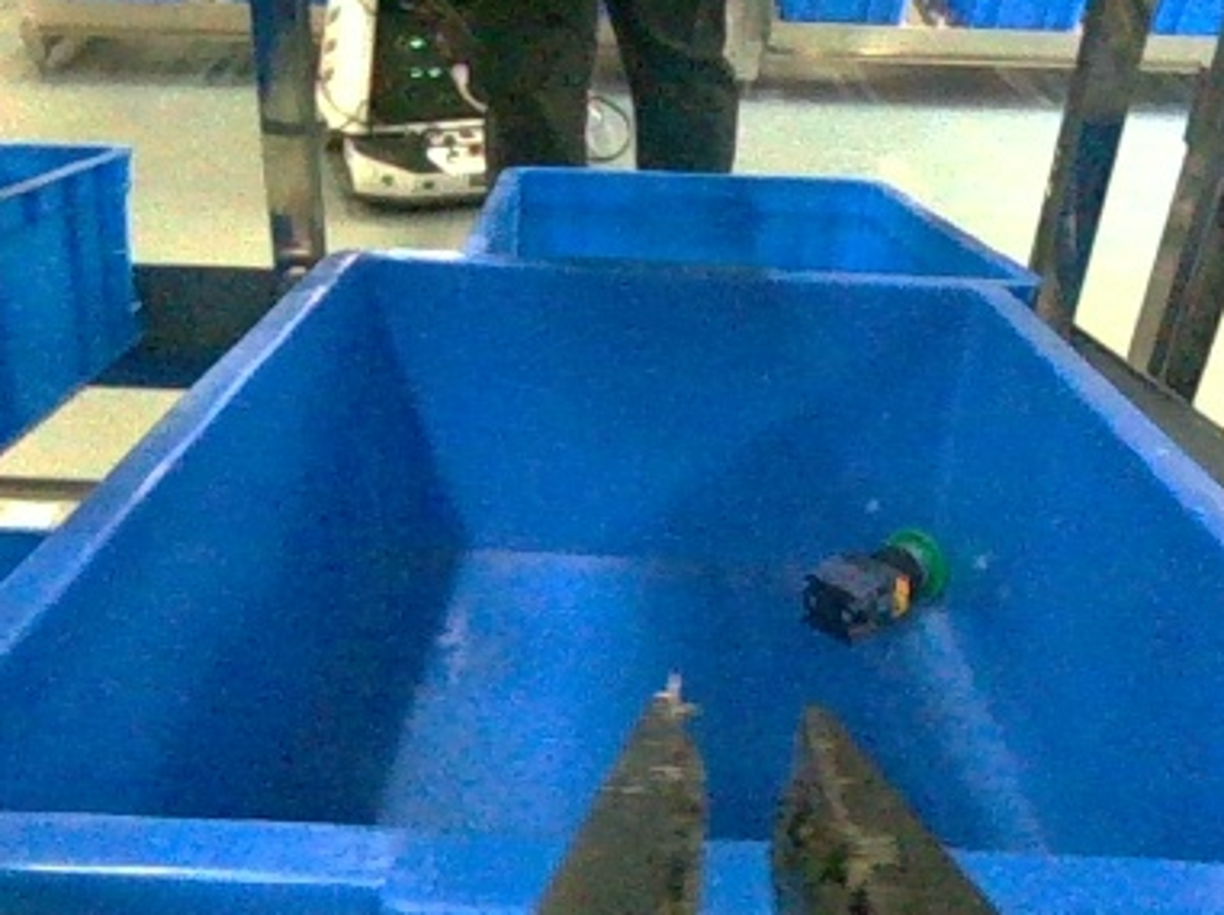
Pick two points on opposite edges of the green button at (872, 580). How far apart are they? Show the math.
Real span ≈ 4.1 cm
Edges: (862, 553), (890, 628)
Span in the image = √((890 - 862)² + (628 - 553)²) = 80 px
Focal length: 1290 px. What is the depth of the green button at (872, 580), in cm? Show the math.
Depth = focal length · real span / span in the image = 1290 · 4.1 / 80 = 66.1 cm
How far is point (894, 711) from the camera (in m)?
0.603
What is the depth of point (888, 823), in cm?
8.3
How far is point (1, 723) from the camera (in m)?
0.293
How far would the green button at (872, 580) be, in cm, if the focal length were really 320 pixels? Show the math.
Depth = focal length · real span / span in the image = 320 · 4.1 / 80 = 16.4 cm
